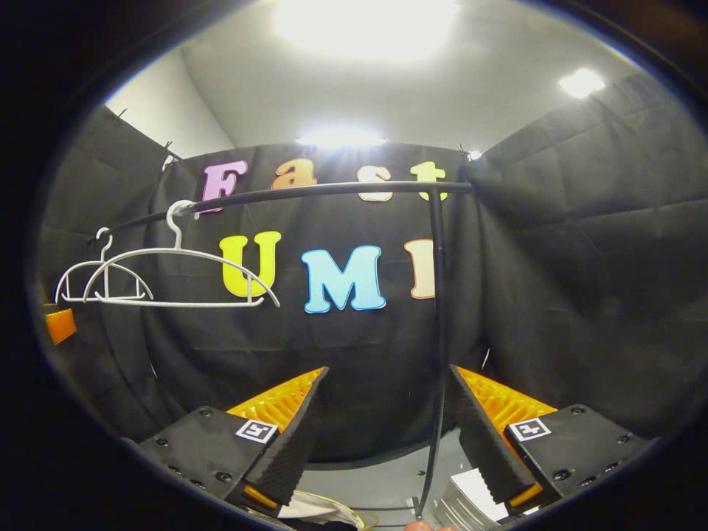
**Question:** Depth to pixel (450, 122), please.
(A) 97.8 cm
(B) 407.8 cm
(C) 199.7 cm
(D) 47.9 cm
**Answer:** (C)

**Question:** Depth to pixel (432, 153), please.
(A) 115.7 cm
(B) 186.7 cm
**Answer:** (A)

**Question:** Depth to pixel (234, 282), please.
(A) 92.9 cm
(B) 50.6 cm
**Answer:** (A)

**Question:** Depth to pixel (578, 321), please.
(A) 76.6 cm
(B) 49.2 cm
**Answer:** (B)

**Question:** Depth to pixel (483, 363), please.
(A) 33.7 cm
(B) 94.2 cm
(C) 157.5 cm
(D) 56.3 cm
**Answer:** (B)

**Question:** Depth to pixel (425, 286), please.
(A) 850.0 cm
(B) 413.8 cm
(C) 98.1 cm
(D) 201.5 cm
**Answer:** (C)

